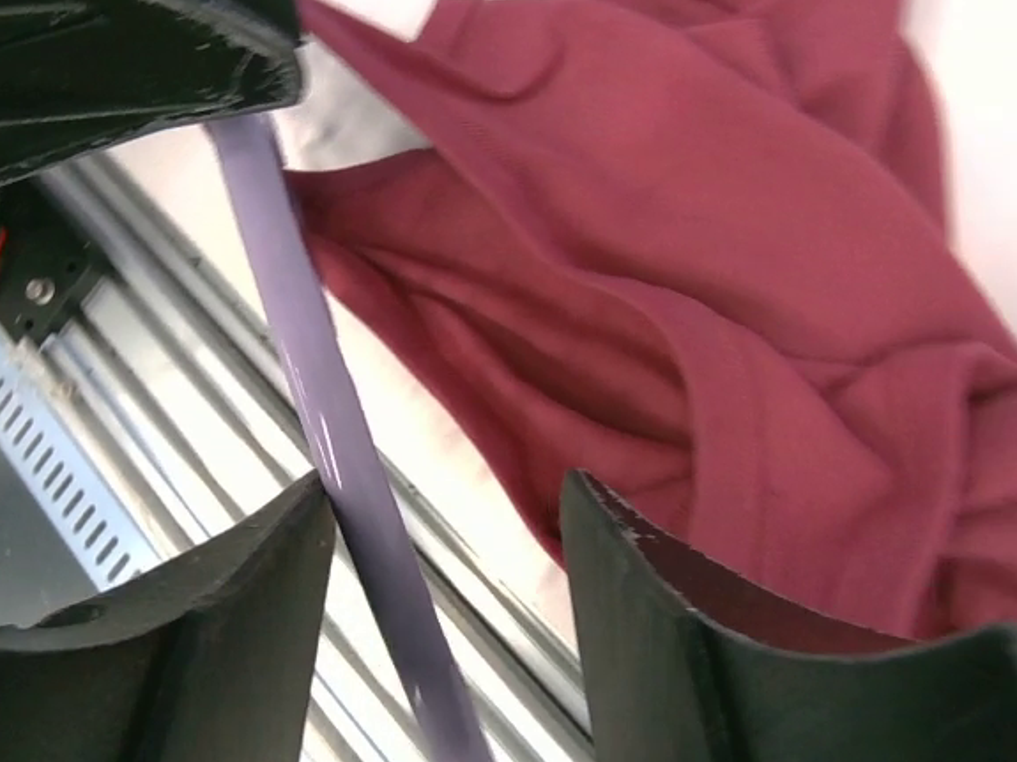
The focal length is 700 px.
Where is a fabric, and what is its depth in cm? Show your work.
Position in the image: (664, 267)
Endpoints: (338, 297), (982, 297)
Apparent size = 982 − 338 = 644 px
Real size ≈ 21.9 cm
Distance = focal length × real size / apparent size = 700 × 21.9 / 644 = 23.8 cm
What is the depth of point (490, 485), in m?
0.281
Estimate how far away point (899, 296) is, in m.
0.213
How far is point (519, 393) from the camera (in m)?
0.262
